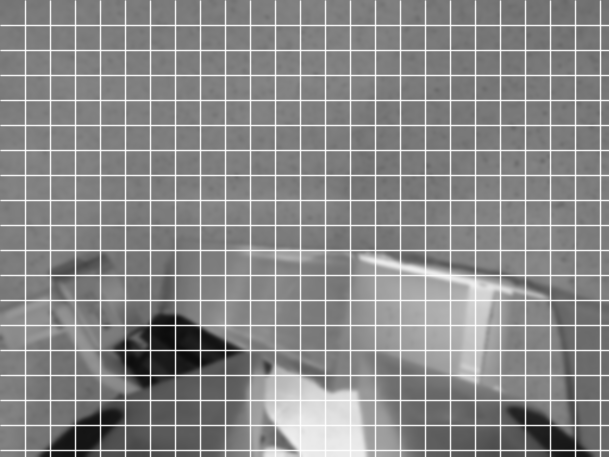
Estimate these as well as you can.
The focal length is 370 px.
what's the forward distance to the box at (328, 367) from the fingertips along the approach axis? 0.6 cm
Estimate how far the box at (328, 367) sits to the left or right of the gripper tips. right 0.5 cm
